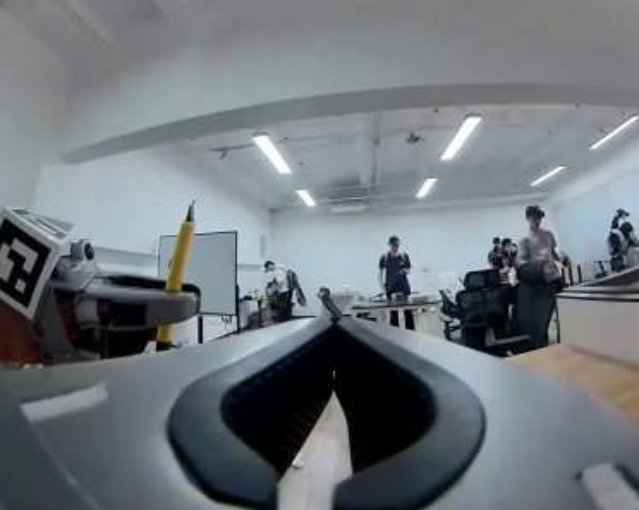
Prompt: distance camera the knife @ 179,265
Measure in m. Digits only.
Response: 0.24

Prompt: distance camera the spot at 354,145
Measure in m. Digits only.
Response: 4.33

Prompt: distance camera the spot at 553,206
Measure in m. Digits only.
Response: 5.36

